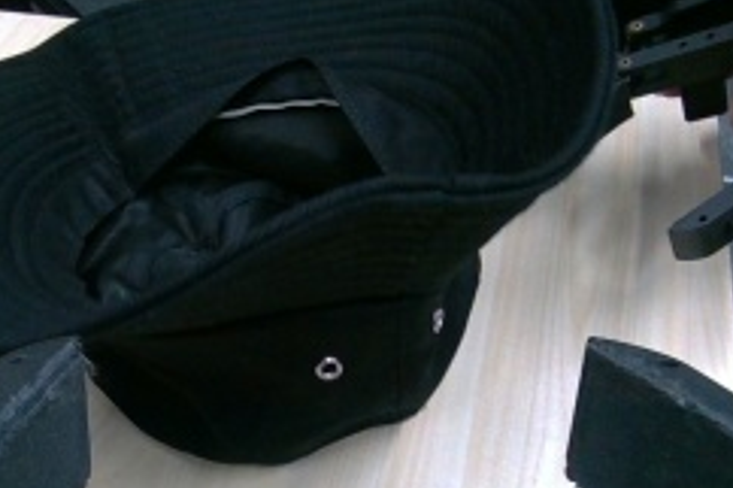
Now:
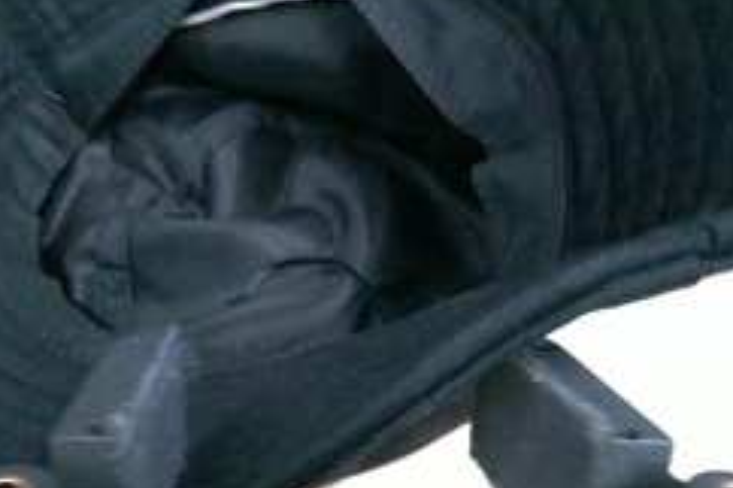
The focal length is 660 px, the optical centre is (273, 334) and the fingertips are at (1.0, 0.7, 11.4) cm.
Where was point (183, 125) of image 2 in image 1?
[209, 192]
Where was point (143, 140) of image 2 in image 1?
[177, 201]
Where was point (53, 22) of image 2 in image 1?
[124, 106]
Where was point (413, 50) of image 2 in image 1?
[378, 141]
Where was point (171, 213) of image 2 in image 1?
[187, 255]
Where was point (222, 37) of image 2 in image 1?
[248, 129]
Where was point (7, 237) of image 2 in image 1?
[56, 246]
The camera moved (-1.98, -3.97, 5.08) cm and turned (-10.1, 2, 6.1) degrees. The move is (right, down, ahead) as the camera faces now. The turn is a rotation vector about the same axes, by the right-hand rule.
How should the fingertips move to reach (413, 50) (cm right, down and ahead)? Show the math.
In image 1: (378, 141)
Lens distortion: small
Without the rotation = (378, 141) rotated by (10.1, -2, -6.1) degrees = (332, -2)
Parallax in x = 332 − 413 = -81 px
Pixels from centre = 332 − 273 = 59 px
Depth = (focal length × move right − pixels from centre × move ahead) ÷ parallax = (660 × (-1.98) − 59 × 5.08) ÷ (-81) = (-1306.8 − 299.72) ÷ (-81) = -1606.52 ÷ (-81) = 19.8 cm
Right of the camera = (x − centre x) × depth ÷ focal length = (413 − 273) × 19.8 ÷ 660 = 4.2 cm
Down from the camera = (y − centre y) × depth ÷ focal length = (50 − 334) × 19.8 ÷ 660 = -8.5 cm
From the fingertips = (right, down, depth) − fingertips = (4.2, -8.5, 19.8) − (1.0, 0.7, 11.4) = (3.2, -9.2, 8.4) cm
If I closed now, would that point be between the fingertips? no
